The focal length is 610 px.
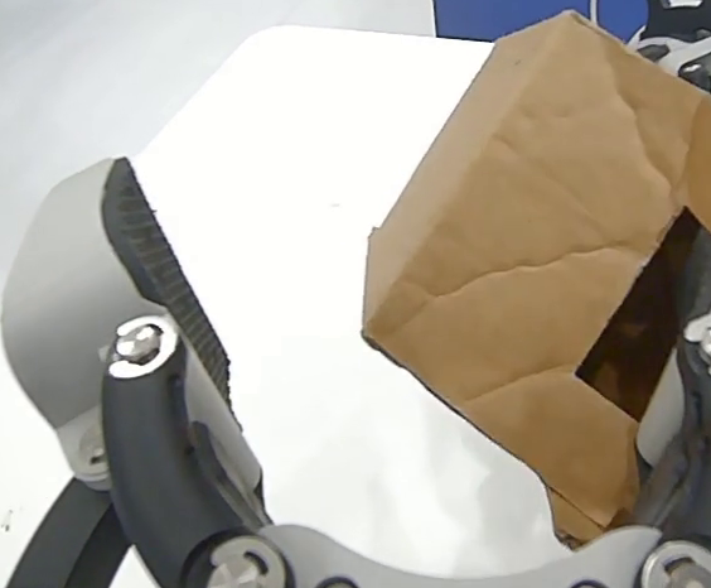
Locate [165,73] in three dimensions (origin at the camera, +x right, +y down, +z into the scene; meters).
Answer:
(-0.623, -0.714, 1.993)

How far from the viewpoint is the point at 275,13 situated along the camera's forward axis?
7.031ft

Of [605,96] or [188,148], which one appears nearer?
[605,96]

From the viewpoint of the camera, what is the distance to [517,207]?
0.111 meters

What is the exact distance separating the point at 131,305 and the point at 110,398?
0.013 m

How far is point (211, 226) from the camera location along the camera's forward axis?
57.1 cm

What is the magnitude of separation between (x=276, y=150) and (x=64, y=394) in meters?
0.560

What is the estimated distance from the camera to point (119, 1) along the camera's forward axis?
2.382 metres

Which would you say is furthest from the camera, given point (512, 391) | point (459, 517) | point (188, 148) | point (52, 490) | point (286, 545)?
point (188, 148)

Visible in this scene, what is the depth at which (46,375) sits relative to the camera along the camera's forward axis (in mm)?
87

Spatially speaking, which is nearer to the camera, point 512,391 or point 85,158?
point 512,391

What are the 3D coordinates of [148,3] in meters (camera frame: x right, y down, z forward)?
(-0.818, -1.124, 2.336)

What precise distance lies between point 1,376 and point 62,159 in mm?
1457

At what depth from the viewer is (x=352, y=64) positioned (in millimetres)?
696

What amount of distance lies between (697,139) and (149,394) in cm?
9.9

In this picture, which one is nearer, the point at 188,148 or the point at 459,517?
the point at 459,517

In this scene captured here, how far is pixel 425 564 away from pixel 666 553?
33.6cm

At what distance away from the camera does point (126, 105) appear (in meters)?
1.915

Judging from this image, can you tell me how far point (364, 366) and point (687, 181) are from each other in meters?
0.366

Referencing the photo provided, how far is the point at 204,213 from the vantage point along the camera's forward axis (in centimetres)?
58.3

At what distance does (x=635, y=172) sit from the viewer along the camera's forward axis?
0.344 ft

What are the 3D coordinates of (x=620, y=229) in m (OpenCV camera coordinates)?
(0.049, -0.011, 0.105)

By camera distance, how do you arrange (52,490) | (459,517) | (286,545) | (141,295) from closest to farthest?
1. (286,545)
2. (141,295)
3. (459,517)
4. (52,490)
